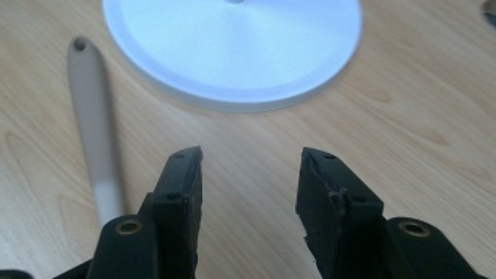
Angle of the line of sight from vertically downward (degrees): 29
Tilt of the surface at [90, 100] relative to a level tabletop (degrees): 1
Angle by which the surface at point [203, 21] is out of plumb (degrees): 90
